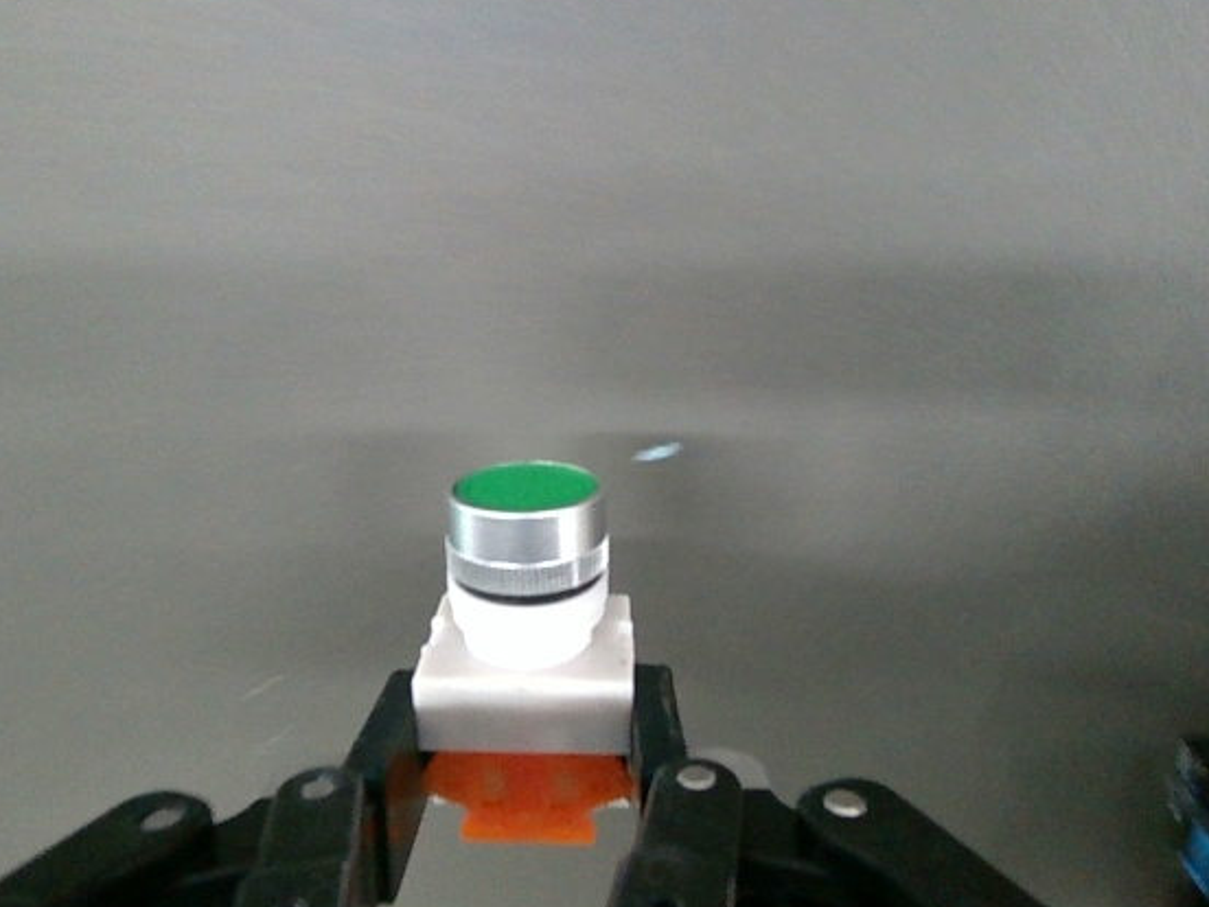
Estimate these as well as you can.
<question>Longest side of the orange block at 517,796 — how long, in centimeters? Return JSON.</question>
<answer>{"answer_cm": 3.0}</answer>
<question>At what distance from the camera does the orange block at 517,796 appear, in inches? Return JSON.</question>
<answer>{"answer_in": 5.7}</answer>
